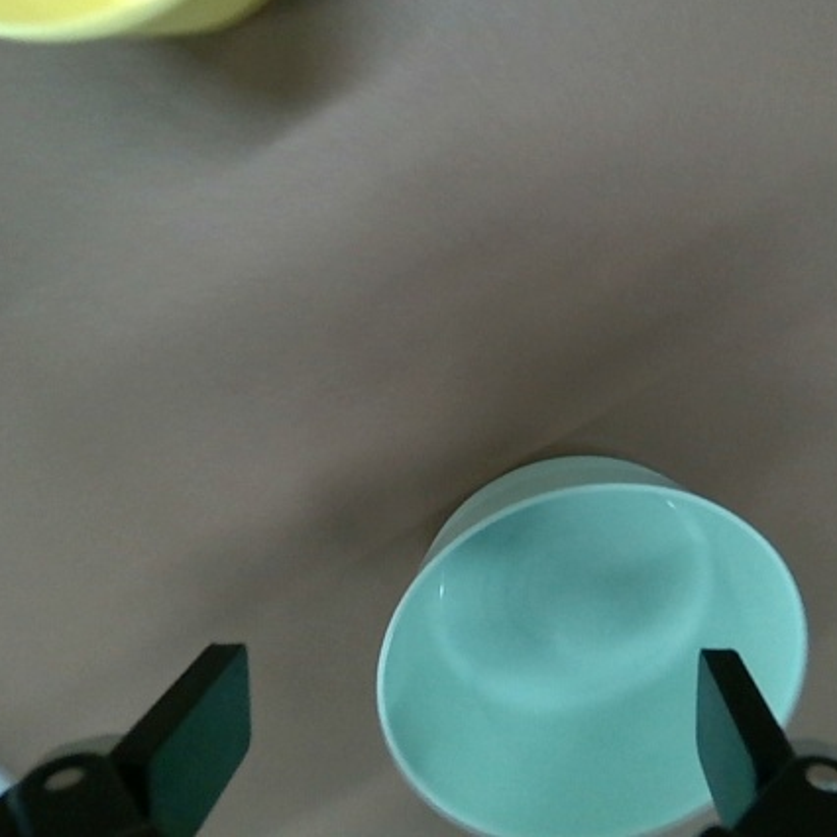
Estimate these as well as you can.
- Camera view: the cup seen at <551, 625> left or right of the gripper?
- right
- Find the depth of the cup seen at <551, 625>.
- about 25.1 cm
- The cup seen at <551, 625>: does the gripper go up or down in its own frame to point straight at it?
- down
